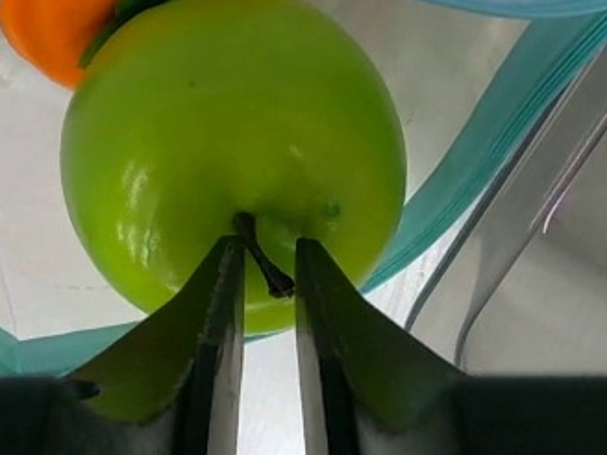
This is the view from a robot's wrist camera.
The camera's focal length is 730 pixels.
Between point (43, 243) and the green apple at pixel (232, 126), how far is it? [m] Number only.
0.172
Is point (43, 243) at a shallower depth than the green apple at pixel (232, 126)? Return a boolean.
false
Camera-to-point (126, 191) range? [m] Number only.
0.139
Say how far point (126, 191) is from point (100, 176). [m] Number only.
0.007
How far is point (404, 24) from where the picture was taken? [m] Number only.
0.227
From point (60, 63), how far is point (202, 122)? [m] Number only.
0.058
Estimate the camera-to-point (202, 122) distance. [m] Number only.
0.135
